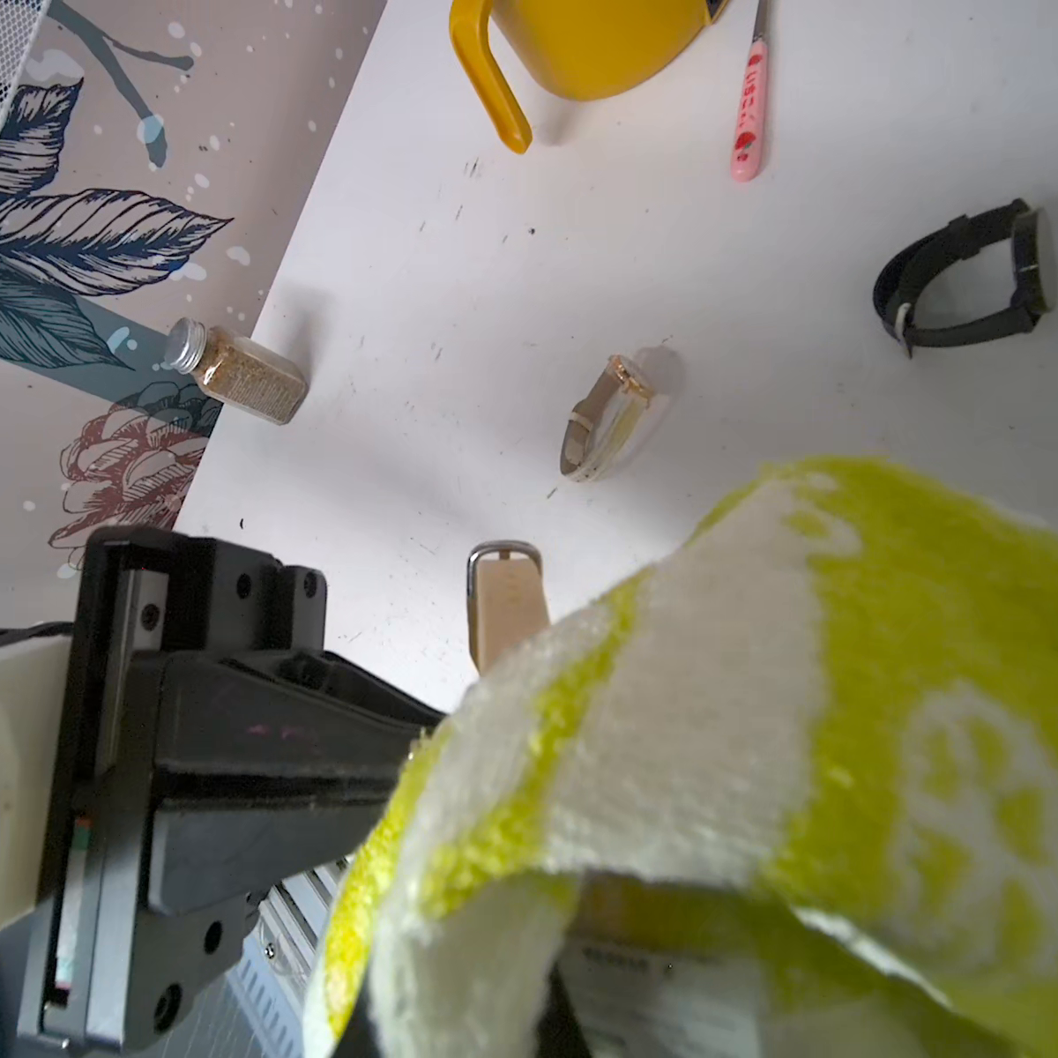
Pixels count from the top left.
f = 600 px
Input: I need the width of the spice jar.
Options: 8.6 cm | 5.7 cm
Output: 5.7 cm
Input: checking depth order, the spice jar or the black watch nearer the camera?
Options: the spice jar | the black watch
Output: the black watch
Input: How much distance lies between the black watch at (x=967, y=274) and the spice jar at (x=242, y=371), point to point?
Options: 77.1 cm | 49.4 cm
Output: 49.4 cm
